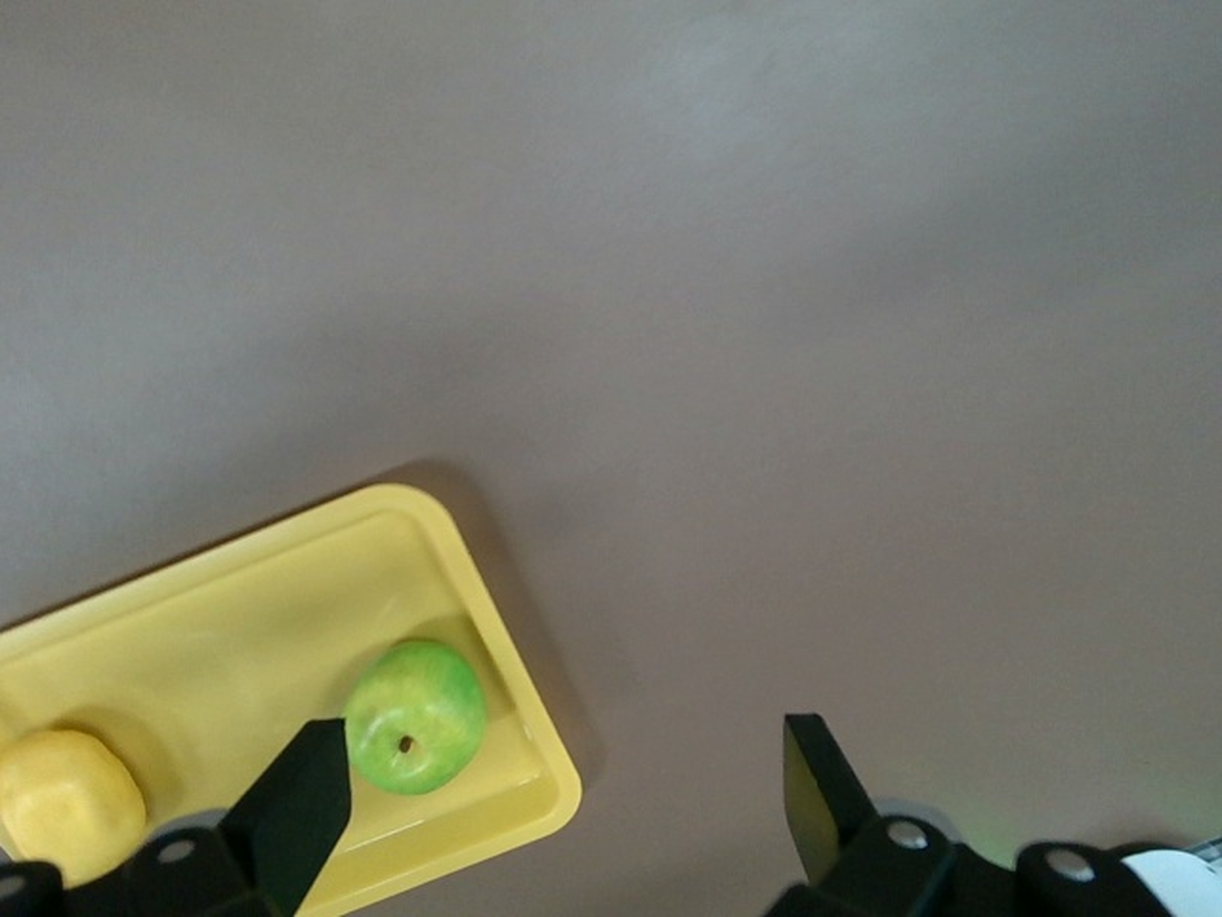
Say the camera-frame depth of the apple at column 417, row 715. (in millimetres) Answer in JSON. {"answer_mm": 402}
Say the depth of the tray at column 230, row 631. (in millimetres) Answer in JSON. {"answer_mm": 444}
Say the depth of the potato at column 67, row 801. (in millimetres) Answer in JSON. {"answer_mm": 414}
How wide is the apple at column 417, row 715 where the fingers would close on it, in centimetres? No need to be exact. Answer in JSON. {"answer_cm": 8}
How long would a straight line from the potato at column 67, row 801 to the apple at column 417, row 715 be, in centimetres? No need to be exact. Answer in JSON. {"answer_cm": 21}
